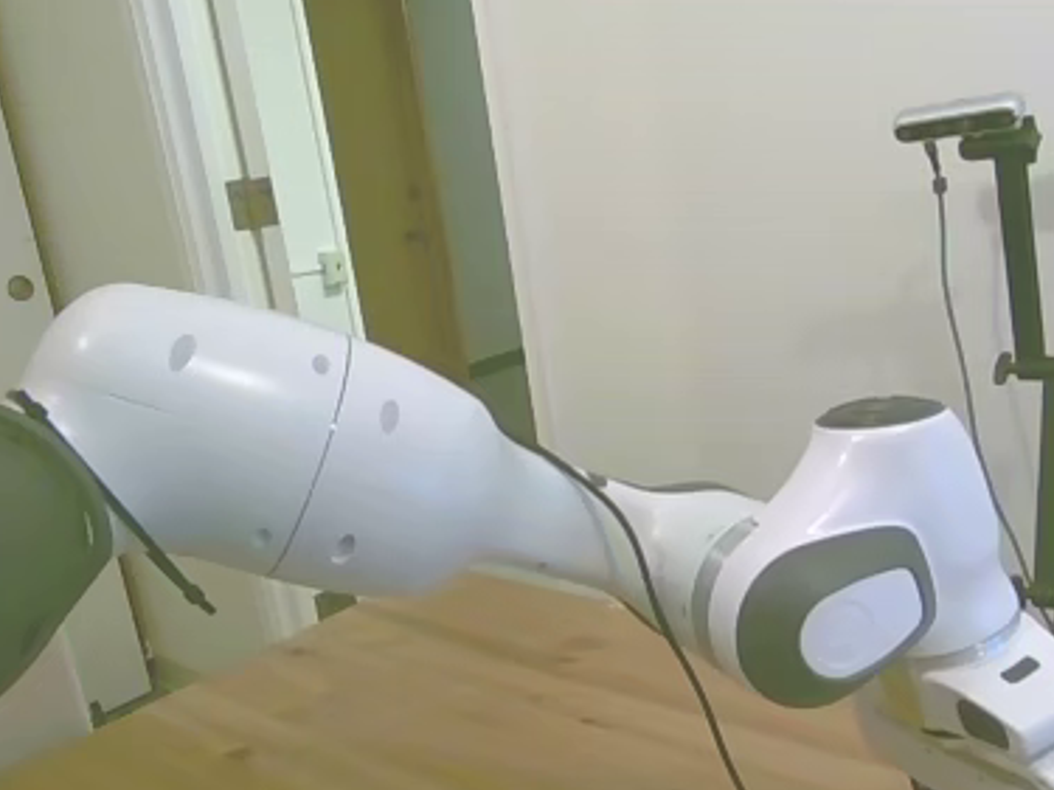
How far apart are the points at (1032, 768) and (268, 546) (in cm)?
38.4
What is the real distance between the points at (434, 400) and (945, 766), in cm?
39.0
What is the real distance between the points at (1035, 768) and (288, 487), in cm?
38.6
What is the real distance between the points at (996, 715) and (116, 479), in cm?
42.1
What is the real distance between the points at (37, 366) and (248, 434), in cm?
8.0
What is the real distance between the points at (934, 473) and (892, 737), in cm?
21.6
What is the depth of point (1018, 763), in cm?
56.1
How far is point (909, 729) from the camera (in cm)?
67.1
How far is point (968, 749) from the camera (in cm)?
62.2
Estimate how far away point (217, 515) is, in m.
0.423
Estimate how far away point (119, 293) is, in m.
0.423
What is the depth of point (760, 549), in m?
0.542
